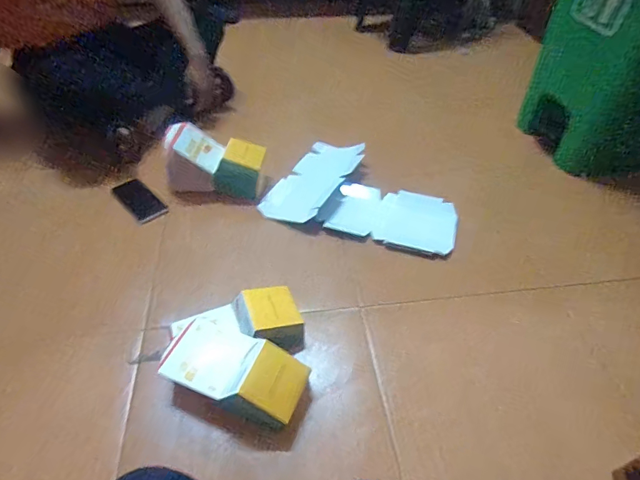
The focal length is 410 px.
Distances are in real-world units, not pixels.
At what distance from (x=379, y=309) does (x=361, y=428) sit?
0.23 meters

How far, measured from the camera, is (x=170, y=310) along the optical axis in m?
0.78

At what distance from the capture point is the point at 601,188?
1.05 metres

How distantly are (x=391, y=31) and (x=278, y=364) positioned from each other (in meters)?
1.56

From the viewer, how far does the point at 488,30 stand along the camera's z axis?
157.6 cm

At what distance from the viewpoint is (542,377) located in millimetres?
717

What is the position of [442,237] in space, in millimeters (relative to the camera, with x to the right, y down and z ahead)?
(268, -6, 890)

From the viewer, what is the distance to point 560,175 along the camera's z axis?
119.4 cm

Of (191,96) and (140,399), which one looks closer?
(140,399)

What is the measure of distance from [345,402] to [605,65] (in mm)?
974

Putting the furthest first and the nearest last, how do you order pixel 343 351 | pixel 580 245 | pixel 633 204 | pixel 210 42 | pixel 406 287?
pixel 210 42, pixel 580 245, pixel 633 204, pixel 406 287, pixel 343 351

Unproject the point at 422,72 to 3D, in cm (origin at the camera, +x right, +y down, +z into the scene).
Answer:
(39.5, -64.8, 157.2)

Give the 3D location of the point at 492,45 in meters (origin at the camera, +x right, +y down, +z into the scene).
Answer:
(0.663, -0.749, 1.566)

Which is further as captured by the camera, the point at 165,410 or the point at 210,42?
the point at 210,42

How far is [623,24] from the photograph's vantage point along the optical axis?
2.927 feet

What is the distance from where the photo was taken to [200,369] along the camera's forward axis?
2.031 ft

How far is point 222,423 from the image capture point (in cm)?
61.9

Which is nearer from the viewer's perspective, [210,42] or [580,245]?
[580,245]

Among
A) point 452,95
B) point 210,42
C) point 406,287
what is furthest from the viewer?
point 452,95

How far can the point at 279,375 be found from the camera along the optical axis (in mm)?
600

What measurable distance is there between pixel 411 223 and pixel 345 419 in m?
0.46

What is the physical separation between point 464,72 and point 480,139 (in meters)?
0.29

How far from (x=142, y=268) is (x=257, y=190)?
0.32 metres
